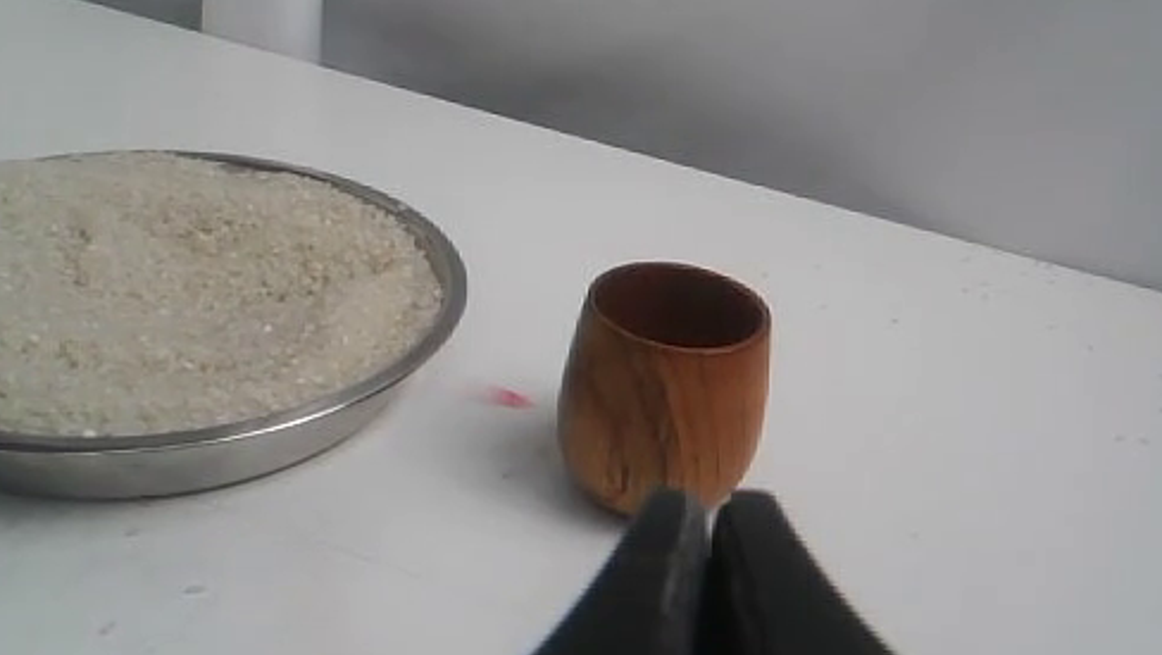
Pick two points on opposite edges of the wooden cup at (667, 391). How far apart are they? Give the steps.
Physical size ≈ 7.0 cm
Endpoints: (565, 371), (763, 411)
Size in the image = √((763 - 565)² + (411 - 371)²) = 202 px
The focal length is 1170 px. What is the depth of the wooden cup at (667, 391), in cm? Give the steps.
Distance from the camera = focal length × physical size / size in the image = 1170 × 7.0 / 202 = 40.5 cm
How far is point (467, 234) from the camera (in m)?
0.61
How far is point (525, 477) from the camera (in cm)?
44.0
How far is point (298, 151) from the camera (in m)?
0.66
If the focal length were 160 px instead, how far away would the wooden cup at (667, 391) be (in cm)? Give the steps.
Distance from the camera = focal length × physical size / size in the image = 160 × 7.0 / 202 = 5.5 cm
